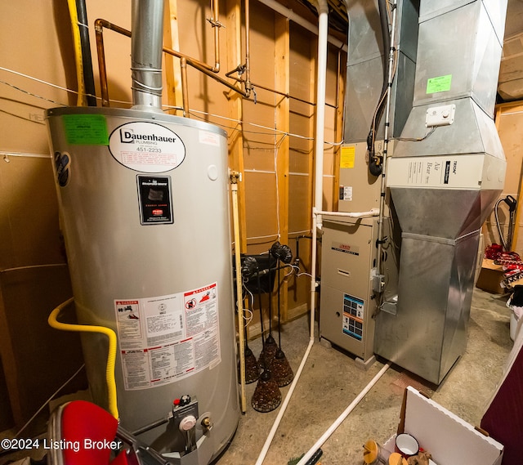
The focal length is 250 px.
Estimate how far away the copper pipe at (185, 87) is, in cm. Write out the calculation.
Opposite edges: (183, 57), (186, 117)
True span ≈ 35.9 cm
Apparent span = sqrt((186 - 183)^2 + (117 - 57)^2) = 60 px
Depth = focal length * true span / apparent span = 250 * 35.9 / 60 = 149.6 cm
